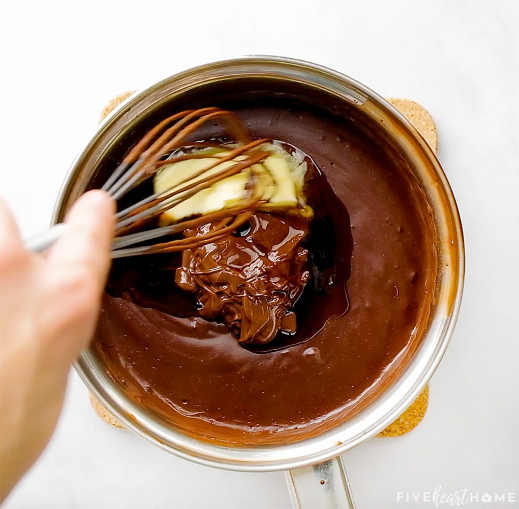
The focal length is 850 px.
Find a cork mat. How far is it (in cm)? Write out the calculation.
Pixel: (432, 139)
Endpoints: (377, 435), (390, 98)
Apparent span = sqrt((390 - 377)^2 + (435 - 98)^2) = 337 px
Real span ≈ 18.2 cm
Depth = focal length * real span / apparent span = 850 * 18.2 / 337 = 45.9 cm
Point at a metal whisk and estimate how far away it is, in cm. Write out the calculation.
Pixel: (183, 190)
Endpoints: (33, 250), (266, 138)
Apparent span = sqrt((266 - 33)^2 + (250 - 138)^2) = 259 px
Real span ≈ 12.2 cm
Depth = focal length * real span / apparent span = 850 * 12.2 / 259 = 40.0 cm
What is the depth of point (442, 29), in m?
0.48
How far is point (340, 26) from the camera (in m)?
0.47
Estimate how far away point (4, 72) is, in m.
0.47
